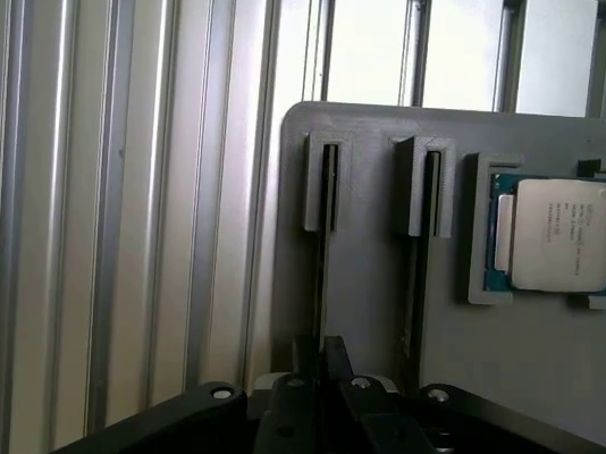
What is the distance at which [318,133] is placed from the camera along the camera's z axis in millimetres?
159

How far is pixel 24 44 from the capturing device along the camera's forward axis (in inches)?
6.85

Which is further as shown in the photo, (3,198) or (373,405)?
(3,198)

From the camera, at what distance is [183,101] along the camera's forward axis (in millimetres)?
179

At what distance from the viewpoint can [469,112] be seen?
18.0 cm

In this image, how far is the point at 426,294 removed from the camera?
0.554 ft

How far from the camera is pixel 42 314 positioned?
0.177 meters

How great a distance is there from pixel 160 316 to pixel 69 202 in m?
0.059

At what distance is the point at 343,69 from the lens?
0.182 meters

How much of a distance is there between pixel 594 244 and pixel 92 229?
7.67 inches

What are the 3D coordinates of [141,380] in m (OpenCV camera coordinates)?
(-0.067, 0.064, 0.182)

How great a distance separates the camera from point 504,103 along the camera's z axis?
0.191m

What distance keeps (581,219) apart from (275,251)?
116 mm

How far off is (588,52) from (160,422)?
211 mm

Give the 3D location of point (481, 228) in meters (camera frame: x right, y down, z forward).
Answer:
(0.067, 0.001, 0.170)

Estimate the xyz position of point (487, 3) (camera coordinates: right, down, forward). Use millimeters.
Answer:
(76, -92, 185)

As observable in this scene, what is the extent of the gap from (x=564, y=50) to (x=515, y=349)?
0.410ft

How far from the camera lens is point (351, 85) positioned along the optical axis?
0.598 feet

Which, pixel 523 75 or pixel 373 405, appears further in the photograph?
pixel 523 75

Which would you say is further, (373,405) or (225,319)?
(225,319)

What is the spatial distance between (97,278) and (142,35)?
10.1 cm
